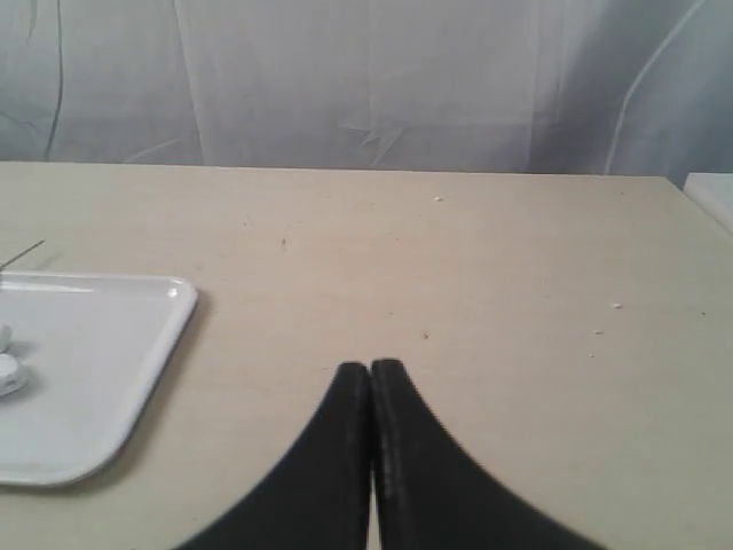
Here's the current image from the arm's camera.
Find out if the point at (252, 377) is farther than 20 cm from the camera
Yes.

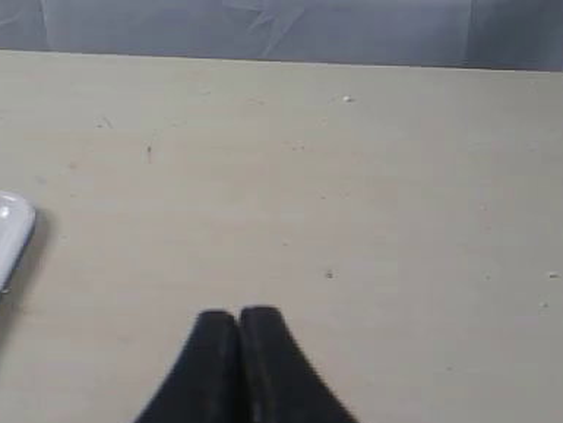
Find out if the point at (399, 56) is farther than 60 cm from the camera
Yes.

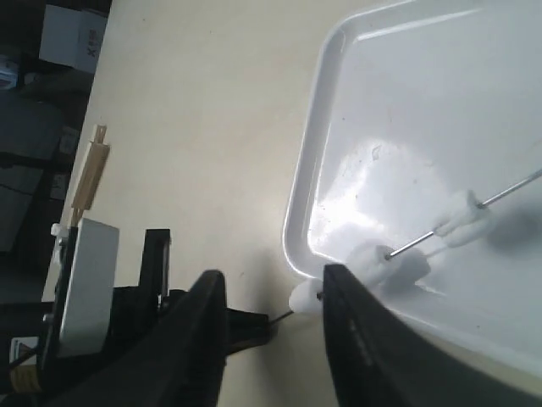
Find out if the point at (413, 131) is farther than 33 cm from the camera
No.

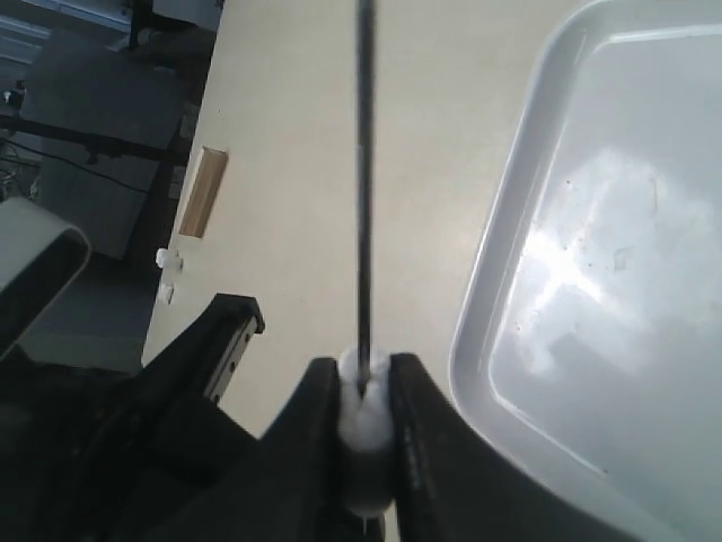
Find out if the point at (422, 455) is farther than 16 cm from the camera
No.

